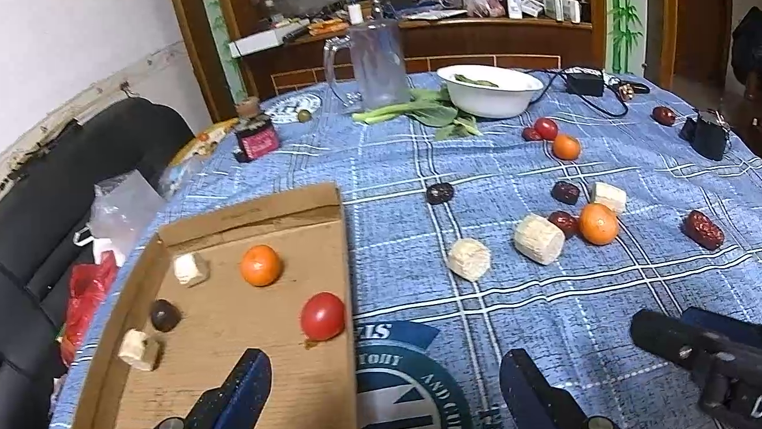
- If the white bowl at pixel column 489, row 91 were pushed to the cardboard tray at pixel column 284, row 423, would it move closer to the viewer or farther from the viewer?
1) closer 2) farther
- 1)
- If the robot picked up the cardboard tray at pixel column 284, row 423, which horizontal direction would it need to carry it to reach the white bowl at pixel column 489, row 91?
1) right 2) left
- 1)
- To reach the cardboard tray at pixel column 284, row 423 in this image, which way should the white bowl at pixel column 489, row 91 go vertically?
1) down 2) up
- 1)
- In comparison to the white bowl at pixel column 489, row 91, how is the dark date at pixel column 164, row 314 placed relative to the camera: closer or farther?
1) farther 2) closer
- 2)
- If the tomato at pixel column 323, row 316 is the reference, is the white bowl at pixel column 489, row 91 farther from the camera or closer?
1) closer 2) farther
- 2)
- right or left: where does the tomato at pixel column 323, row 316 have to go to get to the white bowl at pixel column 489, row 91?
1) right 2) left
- 1)
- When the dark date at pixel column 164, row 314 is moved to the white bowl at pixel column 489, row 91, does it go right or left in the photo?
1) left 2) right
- 2)
